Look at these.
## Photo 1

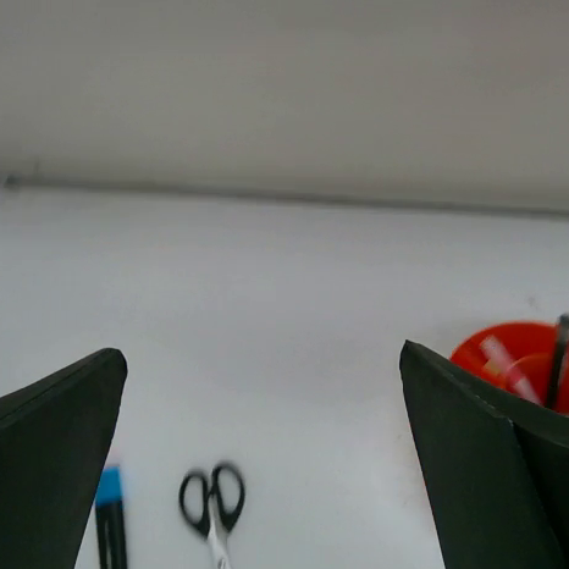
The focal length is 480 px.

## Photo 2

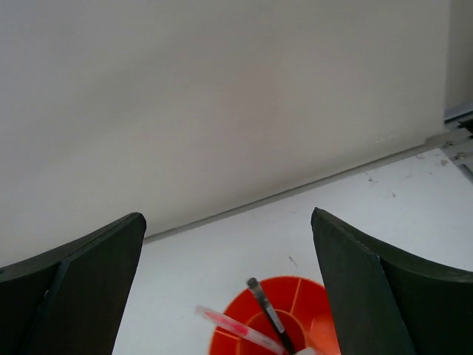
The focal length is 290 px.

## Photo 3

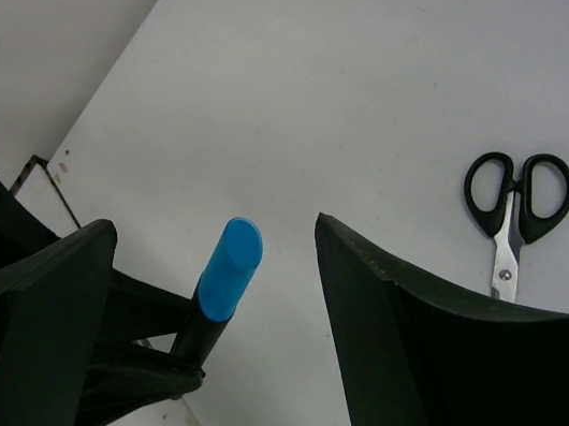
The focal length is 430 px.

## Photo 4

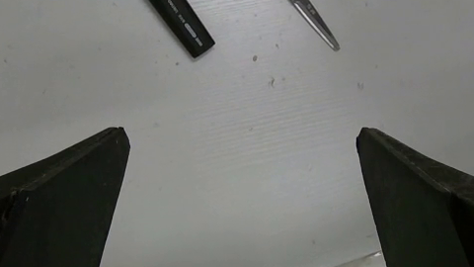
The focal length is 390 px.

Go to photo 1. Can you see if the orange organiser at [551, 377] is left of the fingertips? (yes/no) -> No.
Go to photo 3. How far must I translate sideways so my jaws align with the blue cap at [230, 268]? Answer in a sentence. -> That's 5 millimeters to the right.
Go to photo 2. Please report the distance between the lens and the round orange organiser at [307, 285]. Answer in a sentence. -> I'd estimate 296 millimeters.
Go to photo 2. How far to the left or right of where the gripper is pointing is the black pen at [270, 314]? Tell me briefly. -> About 34 millimeters to the right, I think.
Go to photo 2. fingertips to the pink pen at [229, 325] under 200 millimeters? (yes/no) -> Yes.
